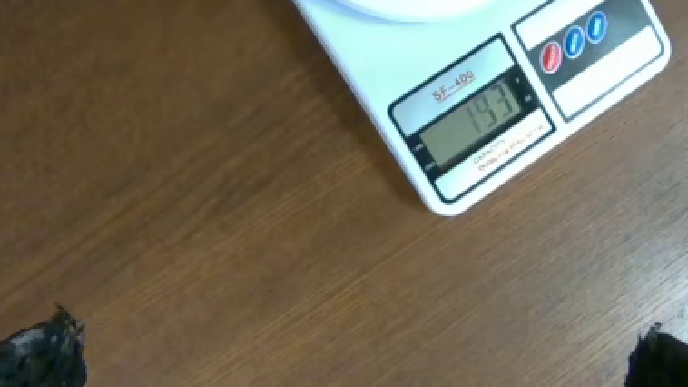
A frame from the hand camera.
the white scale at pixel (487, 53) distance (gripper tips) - 0.21 m.
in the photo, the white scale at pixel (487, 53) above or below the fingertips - Above.
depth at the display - 0.28 m.
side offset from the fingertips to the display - 0.06 m to the right.
